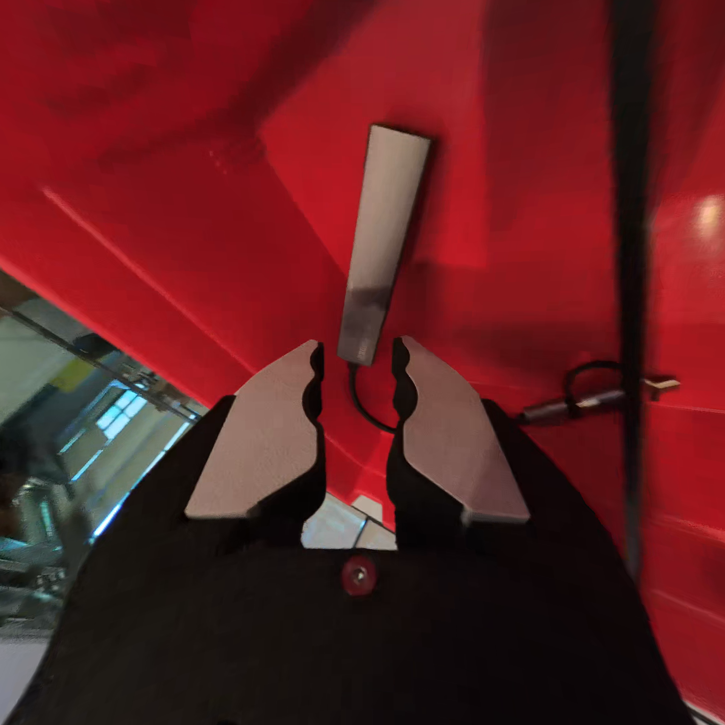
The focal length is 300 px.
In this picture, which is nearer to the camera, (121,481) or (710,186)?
(710,186)

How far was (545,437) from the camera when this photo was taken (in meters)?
0.158

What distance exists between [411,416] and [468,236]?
0.080 meters

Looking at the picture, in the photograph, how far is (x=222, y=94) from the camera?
0.106 m

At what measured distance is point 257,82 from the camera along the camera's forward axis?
11.3 centimetres

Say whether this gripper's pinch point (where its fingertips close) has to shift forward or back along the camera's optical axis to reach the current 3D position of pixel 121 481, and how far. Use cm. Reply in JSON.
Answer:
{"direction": "forward", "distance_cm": 454.4}

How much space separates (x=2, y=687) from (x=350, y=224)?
11.161ft

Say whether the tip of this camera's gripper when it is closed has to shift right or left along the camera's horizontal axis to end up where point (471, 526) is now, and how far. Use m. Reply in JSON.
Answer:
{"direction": "right", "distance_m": 0.023}

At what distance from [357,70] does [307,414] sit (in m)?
0.110

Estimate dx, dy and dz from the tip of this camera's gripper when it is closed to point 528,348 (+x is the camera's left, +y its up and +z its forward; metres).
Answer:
(-0.084, -0.001, 0.008)

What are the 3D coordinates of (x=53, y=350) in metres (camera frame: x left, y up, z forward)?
(4.737, 0.176, 4.657)

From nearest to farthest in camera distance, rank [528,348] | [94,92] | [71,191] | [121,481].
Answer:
[94,92] < [71,191] < [528,348] < [121,481]

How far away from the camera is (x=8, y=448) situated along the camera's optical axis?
4.740m

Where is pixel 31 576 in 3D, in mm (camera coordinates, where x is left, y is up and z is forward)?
(3127, -2018, 2874)

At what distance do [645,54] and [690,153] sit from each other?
3.1 centimetres

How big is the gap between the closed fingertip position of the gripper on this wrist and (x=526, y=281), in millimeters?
75

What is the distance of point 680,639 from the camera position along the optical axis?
10.0 centimetres

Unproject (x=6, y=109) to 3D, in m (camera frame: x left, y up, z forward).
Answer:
(0.072, 0.051, 0.062)

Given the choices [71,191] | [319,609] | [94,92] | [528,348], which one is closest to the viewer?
[319,609]

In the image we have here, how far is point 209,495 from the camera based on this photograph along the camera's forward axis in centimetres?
6.5

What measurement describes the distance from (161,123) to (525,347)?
0.171m

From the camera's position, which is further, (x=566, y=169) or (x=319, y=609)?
(x=566, y=169)

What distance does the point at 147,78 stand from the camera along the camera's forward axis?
0.078m

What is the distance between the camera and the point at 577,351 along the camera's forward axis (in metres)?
0.138

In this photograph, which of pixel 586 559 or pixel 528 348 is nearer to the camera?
pixel 586 559

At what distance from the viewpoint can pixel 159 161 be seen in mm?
112

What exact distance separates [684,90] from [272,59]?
4.62 inches
